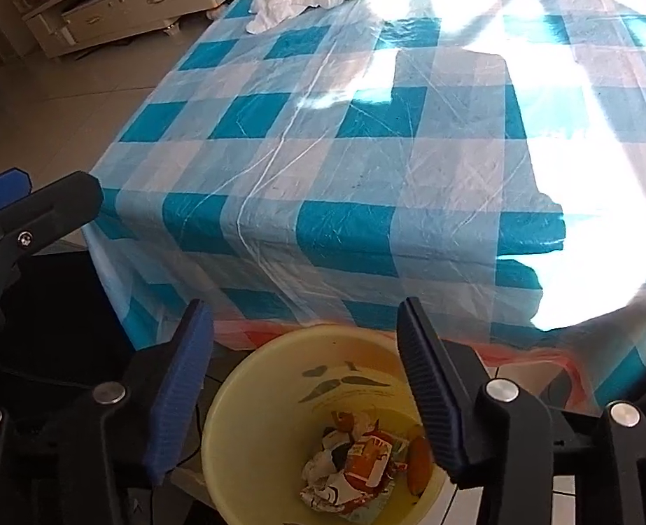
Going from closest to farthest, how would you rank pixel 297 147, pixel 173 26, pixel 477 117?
pixel 477 117
pixel 297 147
pixel 173 26

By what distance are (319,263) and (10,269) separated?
0.586 feet

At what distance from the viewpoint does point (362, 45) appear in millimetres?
330

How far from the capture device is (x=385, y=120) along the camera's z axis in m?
0.267

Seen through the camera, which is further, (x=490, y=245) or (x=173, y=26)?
(x=173, y=26)

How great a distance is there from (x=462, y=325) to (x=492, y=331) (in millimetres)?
22

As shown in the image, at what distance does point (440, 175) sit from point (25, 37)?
4.227 meters

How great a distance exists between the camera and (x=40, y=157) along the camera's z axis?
1436 millimetres

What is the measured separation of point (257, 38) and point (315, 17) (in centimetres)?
6.5

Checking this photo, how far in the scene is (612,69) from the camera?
226 mm

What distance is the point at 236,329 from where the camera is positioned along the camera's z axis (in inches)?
17.12

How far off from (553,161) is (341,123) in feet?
0.462

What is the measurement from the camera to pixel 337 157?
26.0 cm

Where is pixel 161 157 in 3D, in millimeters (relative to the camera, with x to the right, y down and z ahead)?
(-129, -81, 318)

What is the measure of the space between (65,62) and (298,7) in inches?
98.17

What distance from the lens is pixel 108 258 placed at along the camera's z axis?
0.363 metres

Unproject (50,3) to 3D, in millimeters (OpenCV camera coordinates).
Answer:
(-1520, -1386, 1709)

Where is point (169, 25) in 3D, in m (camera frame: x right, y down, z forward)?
(-0.667, -1.013, 1.579)

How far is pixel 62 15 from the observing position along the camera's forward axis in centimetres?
176.9

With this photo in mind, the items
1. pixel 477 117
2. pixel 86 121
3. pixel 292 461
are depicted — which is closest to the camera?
pixel 477 117

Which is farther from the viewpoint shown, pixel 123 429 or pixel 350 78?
pixel 350 78

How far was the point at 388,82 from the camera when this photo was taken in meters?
0.289

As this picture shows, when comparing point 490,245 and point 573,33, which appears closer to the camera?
point 490,245
